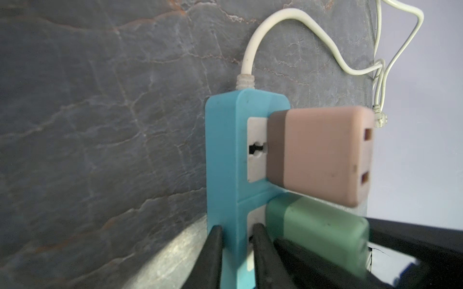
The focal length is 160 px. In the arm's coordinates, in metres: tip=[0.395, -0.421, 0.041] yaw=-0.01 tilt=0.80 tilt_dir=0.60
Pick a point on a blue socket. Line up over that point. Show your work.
Blue socket: at (222, 159)
Going straight down, the gripper lands at: (233, 236)
Gap right in the picture ≈ -0.006 m
Gap up in the picture ≈ 0.042 m
Picture right, in the arm's axes = (cos(yaw), sin(yaw)) = (cos(-0.01), sin(-0.01)) = (1.000, -0.010)
Picture up, in the arm's axes = (-sin(yaw), cos(yaw)) = (0.010, 1.000)
Move = gap right × picture right + gap up × picture up = -0.006 × (1.000, -0.010) + 0.042 × (0.010, 1.000) = (-0.006, 0.042) m
Goal = tip + move = (0.395, -0.421) + (-0.006, 0.042) = (0.389, -0.379) m
Length of the move = √((-0.006)² + 0.042²) = 0.042 m
Lined up before the move (within 0.02 m)? 0.042 ≥ 0.02, so no
